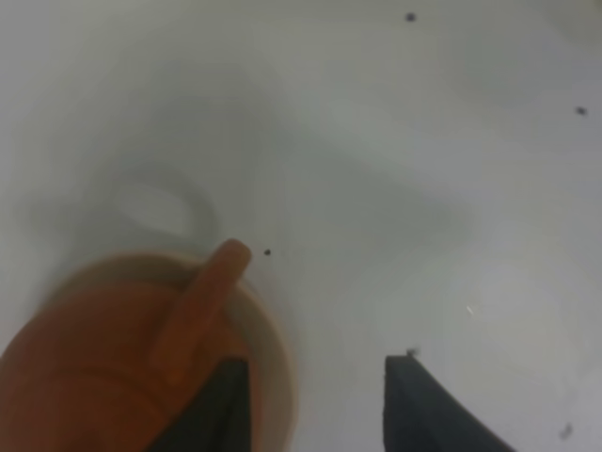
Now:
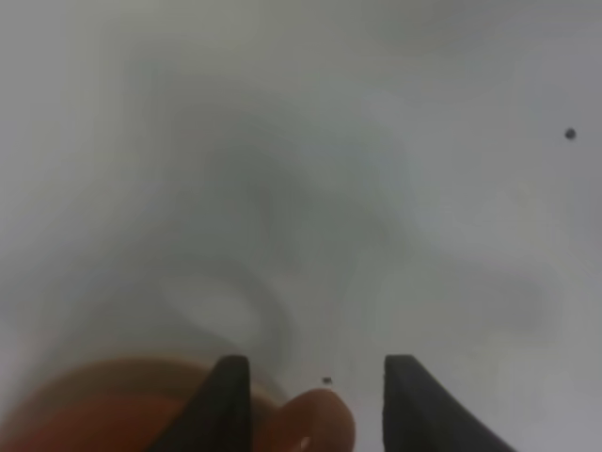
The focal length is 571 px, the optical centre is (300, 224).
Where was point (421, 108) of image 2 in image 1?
[299, 18]
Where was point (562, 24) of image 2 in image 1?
out of view
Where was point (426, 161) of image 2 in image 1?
[312, 59]
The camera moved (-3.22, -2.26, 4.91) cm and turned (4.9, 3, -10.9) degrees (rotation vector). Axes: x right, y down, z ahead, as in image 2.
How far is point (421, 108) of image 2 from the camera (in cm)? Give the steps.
Same point in image 1: (299, 18)
Lens distortion: small
Without the rotation = (299, 18) rotated by (-4.9, -3, 10.9) degrees = (303, 72)
Disparity in x = 303 - 421 = -118 px
Pixels from centre = 303 - 300 = 3 px
Depth = (focal length * move right - pixels from centre * move ahead) / disparity = (571 * (-3.22) - 3 * 4.91) / (-118) = (-1838.62 - 14.73) / (-118) = -1853.35 / (-118) = 15.7 cm
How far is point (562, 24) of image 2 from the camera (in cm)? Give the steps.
Same point in image 1: out of view, so can't triangulate
Depth by eye: about 15.0 cm
